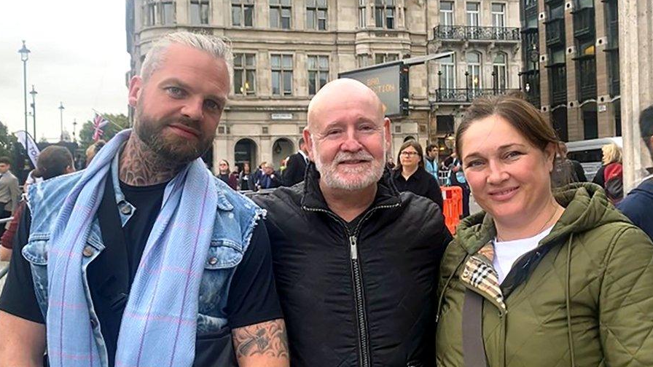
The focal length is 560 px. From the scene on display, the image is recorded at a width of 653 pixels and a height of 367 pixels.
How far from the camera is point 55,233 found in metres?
1.72

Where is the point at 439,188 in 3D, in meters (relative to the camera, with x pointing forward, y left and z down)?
(6.86, -1.38, 0.06)

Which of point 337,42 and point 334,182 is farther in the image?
point 337,42

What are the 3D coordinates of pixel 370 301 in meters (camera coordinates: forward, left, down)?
(1.99, -0.16, 0.42)

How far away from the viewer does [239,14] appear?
105 ft

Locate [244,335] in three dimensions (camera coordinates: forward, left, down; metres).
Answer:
(1.74, 0.25, 0.47)

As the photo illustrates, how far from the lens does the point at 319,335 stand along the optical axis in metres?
1.99

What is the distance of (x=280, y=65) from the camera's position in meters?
32.7

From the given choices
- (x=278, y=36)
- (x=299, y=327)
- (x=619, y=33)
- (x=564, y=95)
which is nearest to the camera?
(x=299, y=327)

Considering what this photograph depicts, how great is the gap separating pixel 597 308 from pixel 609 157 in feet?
22.5

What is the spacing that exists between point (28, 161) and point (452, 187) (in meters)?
11.7

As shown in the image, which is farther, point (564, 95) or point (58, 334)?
point (564, 95)

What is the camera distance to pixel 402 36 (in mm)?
33525

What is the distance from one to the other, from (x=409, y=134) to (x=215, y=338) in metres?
32.8

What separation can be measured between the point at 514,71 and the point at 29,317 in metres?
38.5

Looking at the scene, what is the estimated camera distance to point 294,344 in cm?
203

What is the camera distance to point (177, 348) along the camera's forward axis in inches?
64.1

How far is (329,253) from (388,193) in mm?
333

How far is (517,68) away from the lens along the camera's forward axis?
3723cm

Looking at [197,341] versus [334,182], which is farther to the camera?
[334,182]

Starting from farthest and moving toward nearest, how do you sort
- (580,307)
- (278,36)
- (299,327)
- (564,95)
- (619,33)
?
(564,95)
(278,36)
(619,33)
(299,327)
(580,307)

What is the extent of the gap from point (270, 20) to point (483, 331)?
32466 millimetres

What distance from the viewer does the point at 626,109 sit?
4590 millimetres
